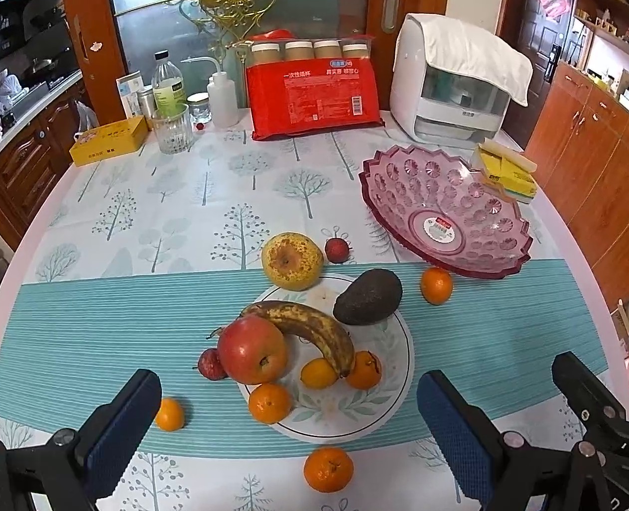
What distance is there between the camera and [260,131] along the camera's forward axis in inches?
22.48

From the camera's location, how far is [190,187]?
19.37 inches

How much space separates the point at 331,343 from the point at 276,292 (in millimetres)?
112

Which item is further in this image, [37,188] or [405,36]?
[37,188]

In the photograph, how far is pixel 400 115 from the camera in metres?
0.638

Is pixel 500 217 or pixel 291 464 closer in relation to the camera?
pixel 291 464

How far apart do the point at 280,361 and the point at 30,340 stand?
37.5 centimetres

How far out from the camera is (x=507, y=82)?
1.568 feet

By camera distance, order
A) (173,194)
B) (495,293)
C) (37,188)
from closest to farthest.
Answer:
(495,293), (173,194), (37,188)

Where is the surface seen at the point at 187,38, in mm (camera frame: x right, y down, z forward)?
(-289, -544, 565)

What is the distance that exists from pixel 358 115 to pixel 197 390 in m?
0.598

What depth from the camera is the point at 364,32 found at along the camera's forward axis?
23.62 inches

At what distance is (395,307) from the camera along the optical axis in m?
0.334

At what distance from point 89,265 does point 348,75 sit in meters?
0.597

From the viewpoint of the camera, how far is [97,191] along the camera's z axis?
0.488 meters

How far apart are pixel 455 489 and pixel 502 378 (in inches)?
5.93

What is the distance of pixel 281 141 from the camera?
59.7cm

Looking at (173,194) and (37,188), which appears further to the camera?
(37,188)

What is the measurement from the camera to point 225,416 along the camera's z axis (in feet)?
0.888

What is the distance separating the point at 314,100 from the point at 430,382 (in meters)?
0.586

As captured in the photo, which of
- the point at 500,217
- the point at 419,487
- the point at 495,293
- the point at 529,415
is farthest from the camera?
the point at 500,217

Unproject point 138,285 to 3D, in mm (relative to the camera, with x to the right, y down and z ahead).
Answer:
(-235, 36, 361)

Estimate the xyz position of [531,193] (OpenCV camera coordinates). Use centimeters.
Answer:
(46.1, -14.2, 52.3)
